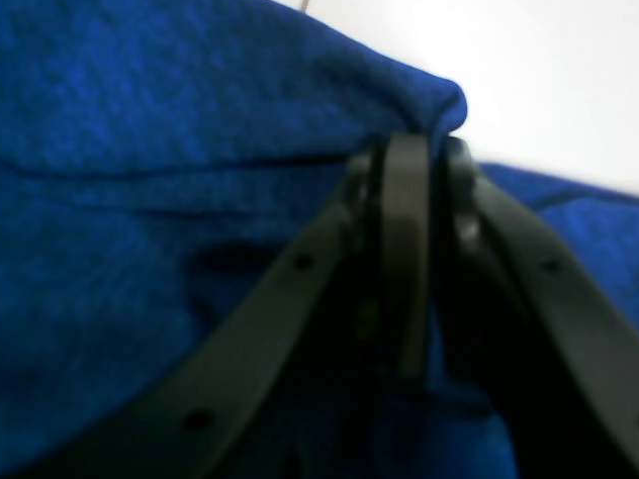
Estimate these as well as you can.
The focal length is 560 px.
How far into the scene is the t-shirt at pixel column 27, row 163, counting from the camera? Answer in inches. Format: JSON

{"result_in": 4.8}

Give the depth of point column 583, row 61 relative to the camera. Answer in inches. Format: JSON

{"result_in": 5.3}

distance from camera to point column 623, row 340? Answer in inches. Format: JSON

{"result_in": 2.5}

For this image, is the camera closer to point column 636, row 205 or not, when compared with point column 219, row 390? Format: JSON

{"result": false}

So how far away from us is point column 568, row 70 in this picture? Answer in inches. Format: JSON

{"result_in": 5.3}

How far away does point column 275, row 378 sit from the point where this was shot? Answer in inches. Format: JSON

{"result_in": 2.6}

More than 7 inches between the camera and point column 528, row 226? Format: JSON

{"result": false}

